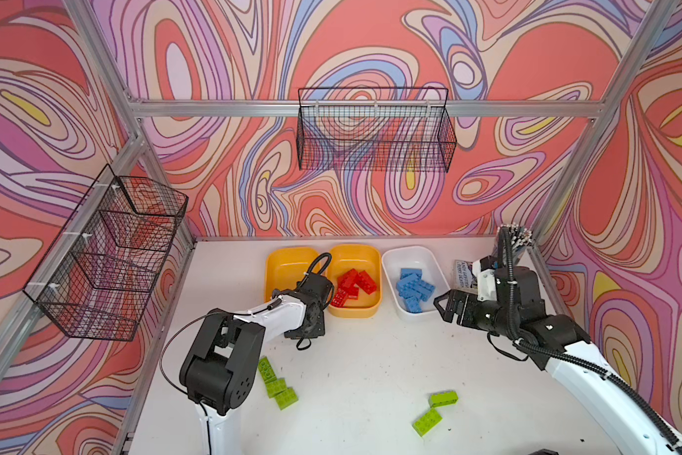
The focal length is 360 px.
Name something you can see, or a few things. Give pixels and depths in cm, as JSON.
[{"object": "green lego", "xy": [287, 398], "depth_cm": 86.8}, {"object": "green lego", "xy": [426, 423], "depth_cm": 83.3}]
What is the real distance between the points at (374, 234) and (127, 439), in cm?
92.3
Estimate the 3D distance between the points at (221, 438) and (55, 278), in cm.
41.7
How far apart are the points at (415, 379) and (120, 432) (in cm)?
73.8
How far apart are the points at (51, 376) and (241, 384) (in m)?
0.439
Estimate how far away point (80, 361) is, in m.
0.765
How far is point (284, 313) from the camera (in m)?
0.657
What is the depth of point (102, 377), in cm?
82.7
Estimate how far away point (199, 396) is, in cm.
53.6
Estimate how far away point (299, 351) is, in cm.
83.6
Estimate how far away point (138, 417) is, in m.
0.859
